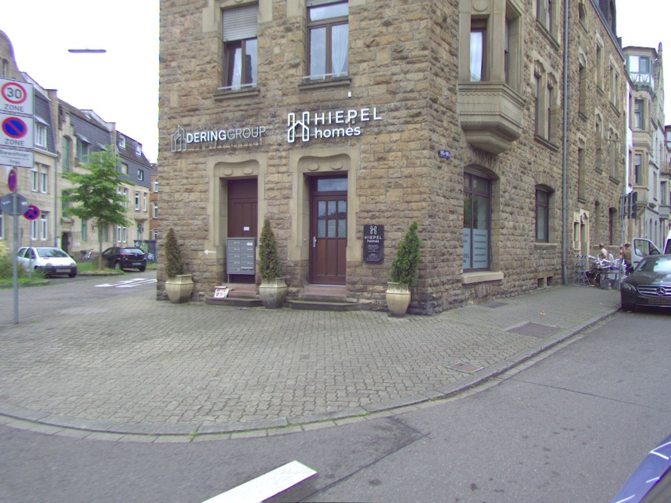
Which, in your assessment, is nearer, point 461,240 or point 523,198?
point 461,240

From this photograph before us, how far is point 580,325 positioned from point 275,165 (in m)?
7.25

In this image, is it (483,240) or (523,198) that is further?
(523,198)

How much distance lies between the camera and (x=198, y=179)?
10440 millimetres

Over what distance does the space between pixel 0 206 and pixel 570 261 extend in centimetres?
3453

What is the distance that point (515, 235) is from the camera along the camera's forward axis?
1231 centimetres

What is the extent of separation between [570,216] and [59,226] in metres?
37.1

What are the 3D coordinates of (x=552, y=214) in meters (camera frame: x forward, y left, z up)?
(15.45, -7.99, 1.30)

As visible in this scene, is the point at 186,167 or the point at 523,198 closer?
the point at 186,167

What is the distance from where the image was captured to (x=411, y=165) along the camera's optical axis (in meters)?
8.81

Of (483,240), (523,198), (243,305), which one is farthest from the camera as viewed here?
(523,198)

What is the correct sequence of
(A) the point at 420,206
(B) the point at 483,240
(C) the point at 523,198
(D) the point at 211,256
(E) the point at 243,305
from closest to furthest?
(A) the point at 420,206, (E) the point at 243,305, (D) the point at 211,256, (B) the point at 483,240, (C) the point at 523,198

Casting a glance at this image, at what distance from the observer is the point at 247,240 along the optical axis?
10.3 meters

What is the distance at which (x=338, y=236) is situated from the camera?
1002cm

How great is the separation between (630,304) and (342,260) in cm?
765

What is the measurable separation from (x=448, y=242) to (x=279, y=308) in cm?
402

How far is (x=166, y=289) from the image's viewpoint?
1010 centimetres

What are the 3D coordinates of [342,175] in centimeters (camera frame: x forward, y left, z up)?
(996, -15, 175)

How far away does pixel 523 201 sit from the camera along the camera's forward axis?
12790mm

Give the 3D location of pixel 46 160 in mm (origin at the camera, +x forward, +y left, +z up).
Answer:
(32886, 23172, 6990)

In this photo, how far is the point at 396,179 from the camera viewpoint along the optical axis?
29.3 feet

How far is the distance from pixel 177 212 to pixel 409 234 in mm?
6021

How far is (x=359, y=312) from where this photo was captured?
8.74 m
